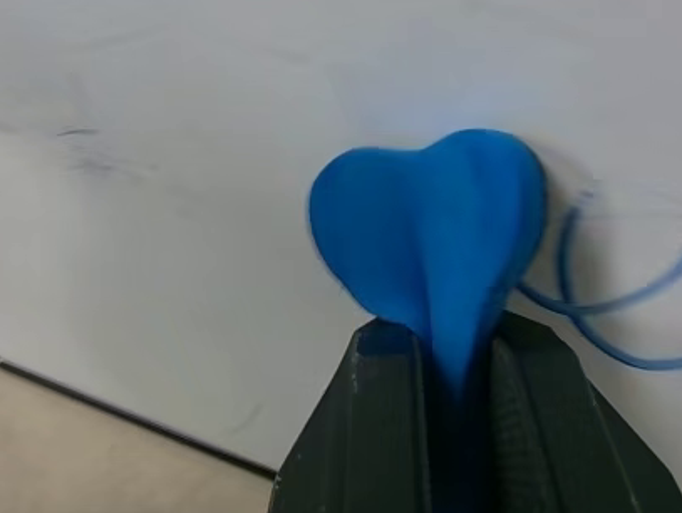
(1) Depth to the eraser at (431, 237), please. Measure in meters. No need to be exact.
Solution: approx. 0.09m
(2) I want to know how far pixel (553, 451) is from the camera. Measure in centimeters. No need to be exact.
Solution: approx. 7cm
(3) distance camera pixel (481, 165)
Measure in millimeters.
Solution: approx. 85mm
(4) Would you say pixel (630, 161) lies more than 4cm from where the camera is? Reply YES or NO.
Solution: YES
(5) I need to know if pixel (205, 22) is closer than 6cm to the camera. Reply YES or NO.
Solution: NO
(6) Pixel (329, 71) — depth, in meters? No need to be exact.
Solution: approx. 0.10m
